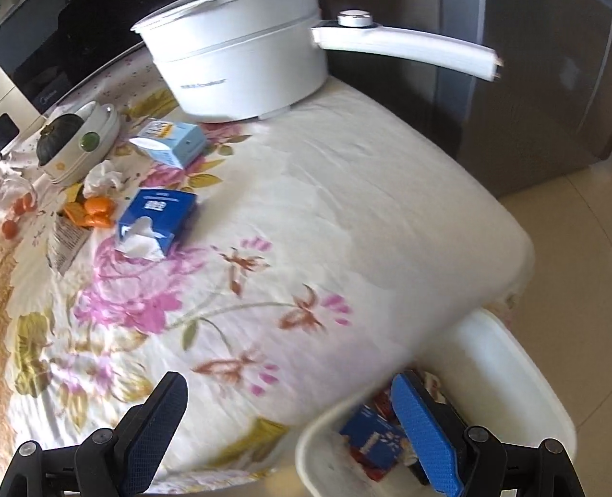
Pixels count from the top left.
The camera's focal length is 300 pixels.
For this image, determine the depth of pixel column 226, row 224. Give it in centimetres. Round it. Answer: 26 cm.
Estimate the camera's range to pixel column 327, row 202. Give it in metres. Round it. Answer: 0.26 m.
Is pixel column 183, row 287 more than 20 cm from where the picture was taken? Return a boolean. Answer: True
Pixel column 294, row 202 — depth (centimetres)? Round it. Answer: 26 cm.
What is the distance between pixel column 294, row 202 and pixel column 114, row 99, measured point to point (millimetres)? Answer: 479 mm.
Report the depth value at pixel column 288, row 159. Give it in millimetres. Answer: 296 mm.
